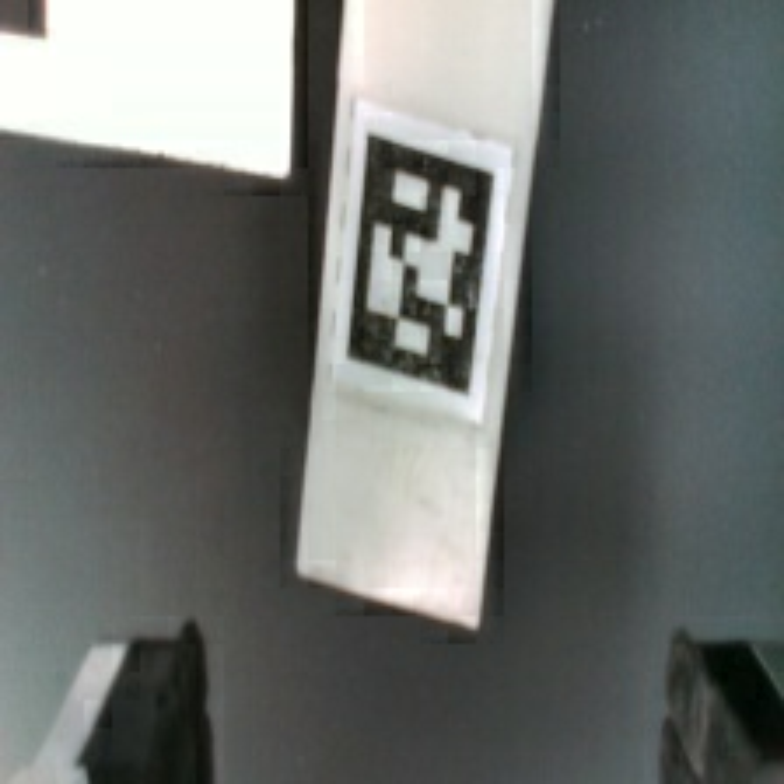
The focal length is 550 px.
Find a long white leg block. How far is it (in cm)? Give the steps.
Pixel: (439, 103)
Edge pixels: (325, 291), (513, 314)
Apparent span = √((513 - 325)² + (314 - 291)²) = 189 px
Real span ≈ 2.9 cm
Depth = focal length × real span / apparent span = 550 × 2.9 / 189 = 8.4 cm
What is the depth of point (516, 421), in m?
0.12
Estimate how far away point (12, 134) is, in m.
0.11
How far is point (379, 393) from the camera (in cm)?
8.6
